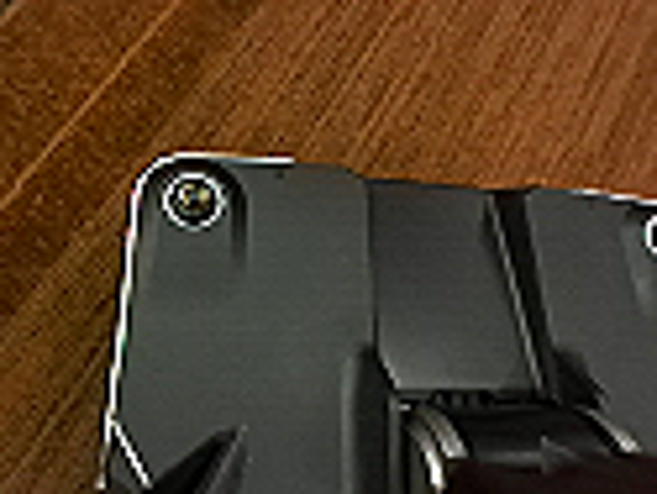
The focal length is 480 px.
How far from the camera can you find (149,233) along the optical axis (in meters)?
0.419

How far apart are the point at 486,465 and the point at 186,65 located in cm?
69.6

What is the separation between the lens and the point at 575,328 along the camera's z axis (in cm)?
51.0

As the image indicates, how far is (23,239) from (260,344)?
43.4 centimetres

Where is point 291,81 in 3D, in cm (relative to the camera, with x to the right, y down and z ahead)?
(-6.2, -27.8, 80.0)

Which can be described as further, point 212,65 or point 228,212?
point 212,65

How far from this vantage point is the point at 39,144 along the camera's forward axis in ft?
2.207

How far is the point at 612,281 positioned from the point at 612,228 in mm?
64

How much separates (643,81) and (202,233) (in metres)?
1.040

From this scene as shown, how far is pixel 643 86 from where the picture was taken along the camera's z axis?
102.6 centimetres

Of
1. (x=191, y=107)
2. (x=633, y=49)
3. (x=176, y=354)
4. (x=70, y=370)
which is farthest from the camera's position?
(x=633, y=49)

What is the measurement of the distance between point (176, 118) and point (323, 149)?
0.780 feet

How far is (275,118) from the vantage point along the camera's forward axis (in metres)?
0.780

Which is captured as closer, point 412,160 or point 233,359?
point 233,359

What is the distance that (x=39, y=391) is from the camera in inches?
24.15

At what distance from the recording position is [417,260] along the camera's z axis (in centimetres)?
51.3

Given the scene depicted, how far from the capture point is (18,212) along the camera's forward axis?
648mm

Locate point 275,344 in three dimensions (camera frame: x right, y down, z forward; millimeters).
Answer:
(-46, 86, 419)

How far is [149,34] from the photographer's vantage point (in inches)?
29.53

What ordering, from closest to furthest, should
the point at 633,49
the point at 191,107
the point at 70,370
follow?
the point at 70,370 < the point at 191,107 < the point at 633,49

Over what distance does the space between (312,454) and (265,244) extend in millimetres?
186

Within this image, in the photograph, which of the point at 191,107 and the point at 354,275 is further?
the point at 191,107

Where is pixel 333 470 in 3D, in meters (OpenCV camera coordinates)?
(0.004, 0.182, 0.389)
